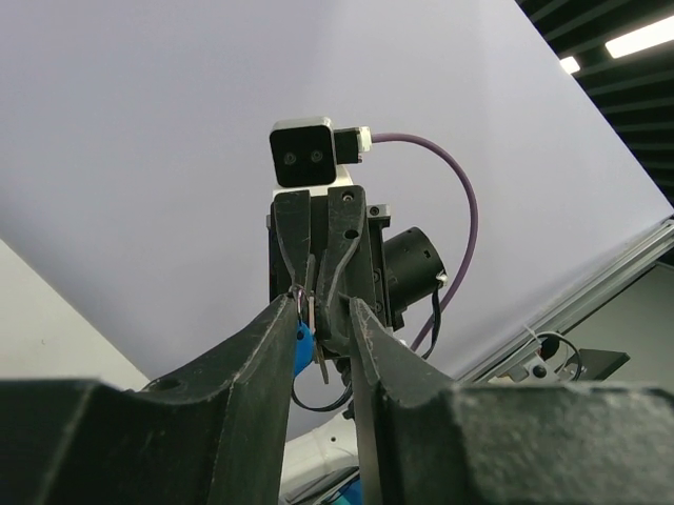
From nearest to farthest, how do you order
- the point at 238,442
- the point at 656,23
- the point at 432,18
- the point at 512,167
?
the point at 238,442, the point at 432,18, the point at 512,167, the point at 656,23

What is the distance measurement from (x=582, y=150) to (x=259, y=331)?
2.559 feet

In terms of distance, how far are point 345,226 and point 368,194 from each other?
518 mm

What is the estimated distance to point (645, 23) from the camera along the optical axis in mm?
2078

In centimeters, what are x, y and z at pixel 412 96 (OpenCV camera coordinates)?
(13.1, -27.3, 70.0)

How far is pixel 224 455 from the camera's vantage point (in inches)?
2.43

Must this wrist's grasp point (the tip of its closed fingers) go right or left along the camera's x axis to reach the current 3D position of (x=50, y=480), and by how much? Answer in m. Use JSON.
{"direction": "left", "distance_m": 0.016}

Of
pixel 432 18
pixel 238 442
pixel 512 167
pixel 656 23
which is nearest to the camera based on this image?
pixel 238 442

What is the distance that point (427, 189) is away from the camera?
73.3 cm

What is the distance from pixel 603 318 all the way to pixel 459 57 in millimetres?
3516

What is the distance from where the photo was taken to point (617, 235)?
2.422ft

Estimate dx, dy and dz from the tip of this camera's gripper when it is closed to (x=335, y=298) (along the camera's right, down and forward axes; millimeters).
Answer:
(5, 1, 34)

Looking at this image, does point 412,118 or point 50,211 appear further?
point 50,211

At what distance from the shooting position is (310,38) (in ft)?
2.248

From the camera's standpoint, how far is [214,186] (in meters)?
0.739

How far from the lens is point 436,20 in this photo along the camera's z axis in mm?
675

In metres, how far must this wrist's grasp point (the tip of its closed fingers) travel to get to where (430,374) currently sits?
0.073

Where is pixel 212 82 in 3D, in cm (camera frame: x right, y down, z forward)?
(-20.9, -29.8, 70.3)

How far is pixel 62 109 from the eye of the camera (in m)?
0.718

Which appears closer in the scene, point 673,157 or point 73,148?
point 73,148

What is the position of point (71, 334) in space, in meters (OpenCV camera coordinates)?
(-0.444, 0.129, 0.690)

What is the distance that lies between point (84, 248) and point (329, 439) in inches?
22.44

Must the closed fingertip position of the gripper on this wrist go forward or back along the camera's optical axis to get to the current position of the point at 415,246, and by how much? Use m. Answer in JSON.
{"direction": "forward", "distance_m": 0.180}

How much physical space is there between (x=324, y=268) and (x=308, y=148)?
10.9cm

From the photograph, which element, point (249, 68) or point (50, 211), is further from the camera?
point (50, 211)

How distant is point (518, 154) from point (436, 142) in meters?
0.144

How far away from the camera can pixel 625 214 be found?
0.730 meters
